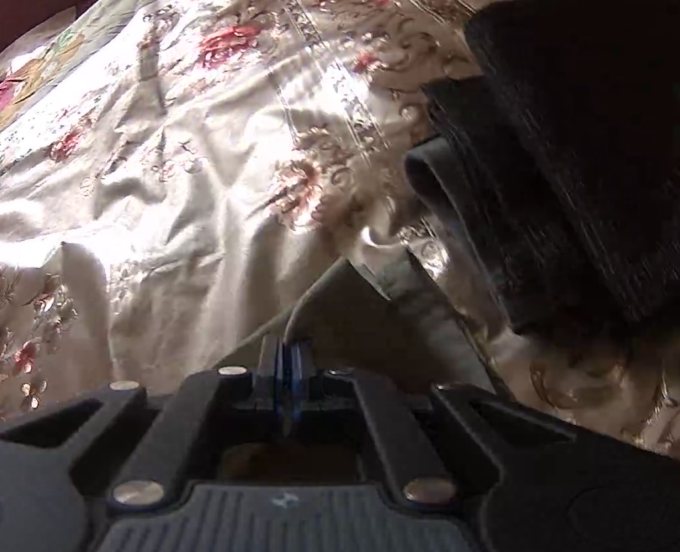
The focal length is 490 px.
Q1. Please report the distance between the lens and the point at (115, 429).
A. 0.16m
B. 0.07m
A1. B.

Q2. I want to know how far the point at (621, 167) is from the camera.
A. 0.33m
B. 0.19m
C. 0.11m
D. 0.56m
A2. B.

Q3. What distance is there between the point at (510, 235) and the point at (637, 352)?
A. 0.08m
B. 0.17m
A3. A.

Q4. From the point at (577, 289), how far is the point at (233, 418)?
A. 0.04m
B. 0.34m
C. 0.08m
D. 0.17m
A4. D.

